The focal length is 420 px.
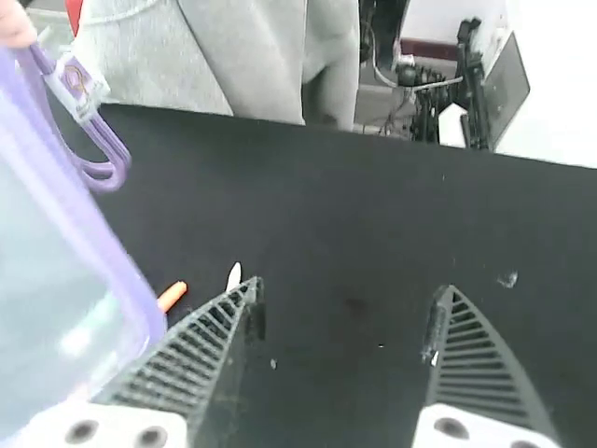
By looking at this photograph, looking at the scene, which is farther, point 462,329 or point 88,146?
point 88,146

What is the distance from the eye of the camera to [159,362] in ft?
0.309

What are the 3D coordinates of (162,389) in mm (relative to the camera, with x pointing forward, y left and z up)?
(88, 27, -35)

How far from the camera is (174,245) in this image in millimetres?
433

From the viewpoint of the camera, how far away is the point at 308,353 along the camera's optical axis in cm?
37.6

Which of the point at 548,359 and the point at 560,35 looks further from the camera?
the point at 560,35

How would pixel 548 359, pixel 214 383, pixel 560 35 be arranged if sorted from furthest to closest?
pixel 560 35
pixel 548 359
pixel 214 383

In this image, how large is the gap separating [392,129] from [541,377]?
1194 mm

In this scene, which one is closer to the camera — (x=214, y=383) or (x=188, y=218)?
(x=214, y=383)

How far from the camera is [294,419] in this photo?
1.141 feet

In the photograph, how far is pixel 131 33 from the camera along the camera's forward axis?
0.482 metres

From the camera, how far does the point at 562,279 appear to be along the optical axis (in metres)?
0.410

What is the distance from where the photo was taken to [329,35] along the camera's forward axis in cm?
72.1

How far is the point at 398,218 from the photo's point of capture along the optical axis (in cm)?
44.8

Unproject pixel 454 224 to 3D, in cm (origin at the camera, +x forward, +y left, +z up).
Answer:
(44.4, -16.9, -0.5)

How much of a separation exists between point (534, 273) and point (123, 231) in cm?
41.4

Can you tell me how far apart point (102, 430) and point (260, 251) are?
0.357 meters

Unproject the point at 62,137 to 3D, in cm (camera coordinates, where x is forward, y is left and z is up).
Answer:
(50.9, 27.5, 9.8)

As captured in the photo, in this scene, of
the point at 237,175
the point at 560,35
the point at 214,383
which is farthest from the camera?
the point at 560,35

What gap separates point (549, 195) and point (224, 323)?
1.510 ft

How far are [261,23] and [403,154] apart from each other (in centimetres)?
24.4

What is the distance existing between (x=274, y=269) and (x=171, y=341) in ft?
1.040

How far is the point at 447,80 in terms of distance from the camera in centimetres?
146.7
